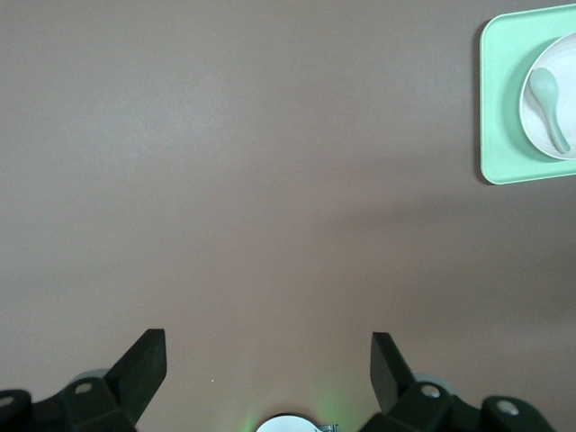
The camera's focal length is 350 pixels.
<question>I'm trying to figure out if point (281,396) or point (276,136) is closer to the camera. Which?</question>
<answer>Point (276,136)</answer>
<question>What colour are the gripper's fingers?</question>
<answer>Black</answer>
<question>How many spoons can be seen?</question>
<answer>One</answer>
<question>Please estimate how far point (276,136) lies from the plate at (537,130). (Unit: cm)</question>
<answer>Around 43.1 centimetres</answer>
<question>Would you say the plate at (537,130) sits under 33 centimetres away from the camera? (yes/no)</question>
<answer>No</answer>
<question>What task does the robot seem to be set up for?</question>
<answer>Possibly handling tableware</answer>
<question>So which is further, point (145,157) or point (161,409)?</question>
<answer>Point (161,409)</answer>
